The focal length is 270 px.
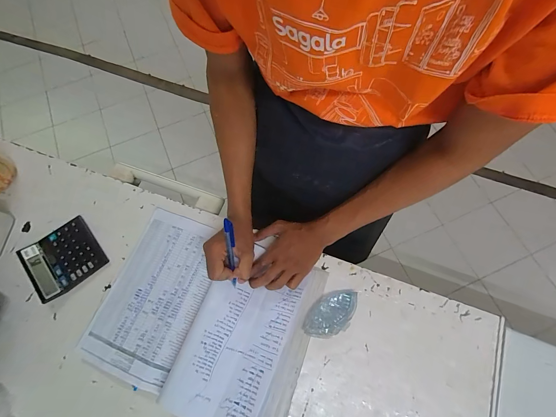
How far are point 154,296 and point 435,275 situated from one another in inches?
51.97

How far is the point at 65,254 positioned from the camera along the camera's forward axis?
52.2cm

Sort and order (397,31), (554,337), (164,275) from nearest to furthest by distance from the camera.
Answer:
(397,31) → (164,275) → (554,337)

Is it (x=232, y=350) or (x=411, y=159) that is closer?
(x=411, y=159)

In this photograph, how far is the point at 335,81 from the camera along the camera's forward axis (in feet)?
0.983

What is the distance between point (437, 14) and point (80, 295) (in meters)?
0.661

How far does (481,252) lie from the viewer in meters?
1.363

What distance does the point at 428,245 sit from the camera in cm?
142.1

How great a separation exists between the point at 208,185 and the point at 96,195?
94.5cm

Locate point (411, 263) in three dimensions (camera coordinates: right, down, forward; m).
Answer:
(0.675, 0.277, 1.381)

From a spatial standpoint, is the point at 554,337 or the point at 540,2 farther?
the point at 554,337

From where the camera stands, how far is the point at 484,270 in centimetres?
132.4

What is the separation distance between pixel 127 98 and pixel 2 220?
1.528 m

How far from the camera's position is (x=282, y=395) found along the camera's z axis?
0.446 meters

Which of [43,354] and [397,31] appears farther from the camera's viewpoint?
[43,354]

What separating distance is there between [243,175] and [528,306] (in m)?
1.979

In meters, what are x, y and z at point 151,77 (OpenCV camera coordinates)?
(-0.830, -0.856, 1.775)

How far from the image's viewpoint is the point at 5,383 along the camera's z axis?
450 mm

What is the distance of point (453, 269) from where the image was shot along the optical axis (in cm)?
135.2

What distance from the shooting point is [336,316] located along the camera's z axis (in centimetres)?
48.8

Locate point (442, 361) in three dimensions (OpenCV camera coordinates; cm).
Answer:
(28.3, 26.3, 46.8)

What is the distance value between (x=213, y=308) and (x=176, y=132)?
55.43 inches

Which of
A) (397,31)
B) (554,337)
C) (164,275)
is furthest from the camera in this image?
(554,337)
